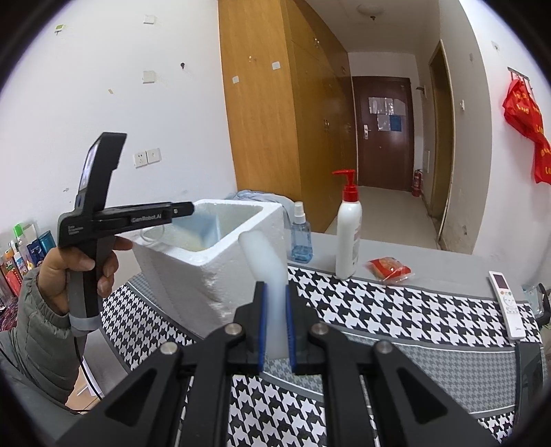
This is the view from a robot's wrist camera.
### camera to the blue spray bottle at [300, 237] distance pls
42.9 centimeters.

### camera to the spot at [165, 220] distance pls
18.9 centimeters.

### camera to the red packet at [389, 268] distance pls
35.2 centimeters.

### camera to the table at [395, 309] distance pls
28.9 centimeters.

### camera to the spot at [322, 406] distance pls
17.7 centimeters.

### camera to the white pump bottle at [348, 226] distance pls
33.3 centimeters.

